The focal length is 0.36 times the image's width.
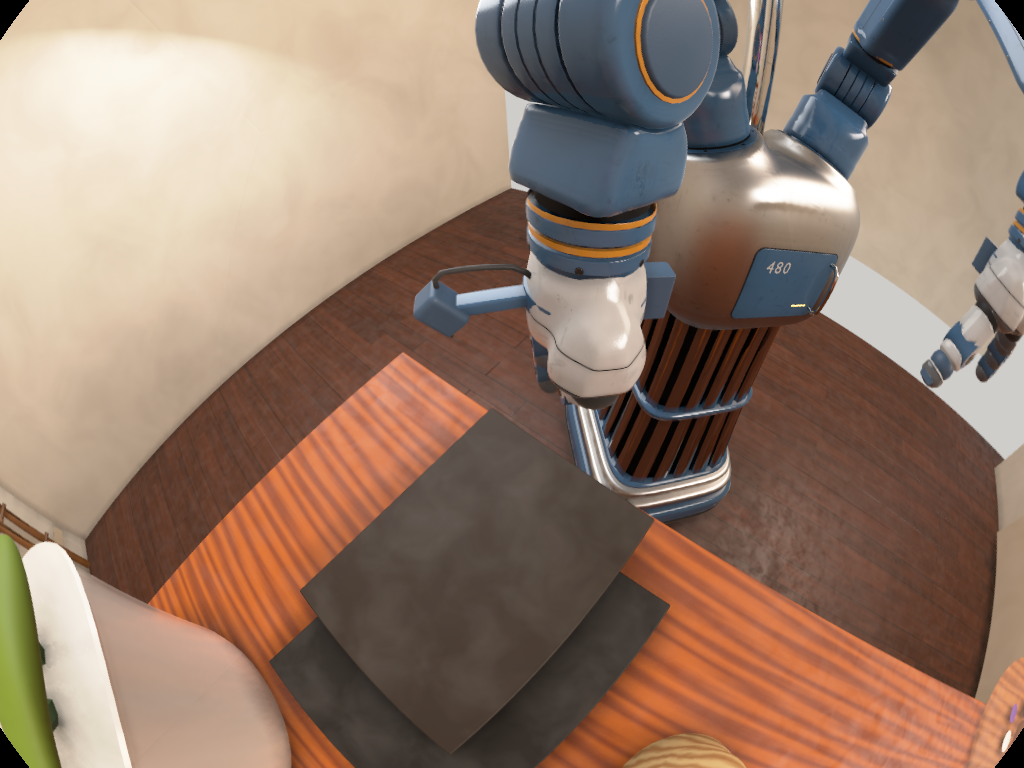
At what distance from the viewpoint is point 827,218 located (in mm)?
341

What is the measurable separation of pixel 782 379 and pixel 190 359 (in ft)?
9.016

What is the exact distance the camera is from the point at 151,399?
3.897 feet

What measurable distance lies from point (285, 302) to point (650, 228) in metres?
1.986

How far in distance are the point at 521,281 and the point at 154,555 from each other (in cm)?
221.0

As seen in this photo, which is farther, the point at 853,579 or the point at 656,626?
the point at 853,579

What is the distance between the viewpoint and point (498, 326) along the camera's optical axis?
5.308 ft

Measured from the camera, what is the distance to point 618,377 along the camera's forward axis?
0.167m

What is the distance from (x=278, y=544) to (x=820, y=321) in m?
2.406

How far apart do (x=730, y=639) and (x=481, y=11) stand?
0.465 metres

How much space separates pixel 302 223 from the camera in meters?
1.512

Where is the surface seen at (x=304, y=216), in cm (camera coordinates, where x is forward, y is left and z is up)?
(150.0, 101.8, 82.2)

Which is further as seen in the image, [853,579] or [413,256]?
[413,256]

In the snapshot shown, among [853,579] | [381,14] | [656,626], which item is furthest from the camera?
[381,14]

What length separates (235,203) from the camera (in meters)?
1.177

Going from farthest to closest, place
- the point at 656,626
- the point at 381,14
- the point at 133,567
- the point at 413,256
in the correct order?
1. the point at 413,256
2. the point at 381,14
3. the point at 133,567
4. the point at 656,626

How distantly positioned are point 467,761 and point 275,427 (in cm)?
151.4

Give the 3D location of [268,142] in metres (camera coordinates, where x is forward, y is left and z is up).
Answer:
(1.141, 1.069, 1.060)

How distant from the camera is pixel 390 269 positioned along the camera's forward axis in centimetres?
197.5

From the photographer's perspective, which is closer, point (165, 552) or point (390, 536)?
point (390, 536)

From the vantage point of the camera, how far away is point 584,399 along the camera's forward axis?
0.613 ft

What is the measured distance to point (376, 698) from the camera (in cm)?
21.9

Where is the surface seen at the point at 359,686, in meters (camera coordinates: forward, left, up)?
(0.225, 0.131, -0.259)
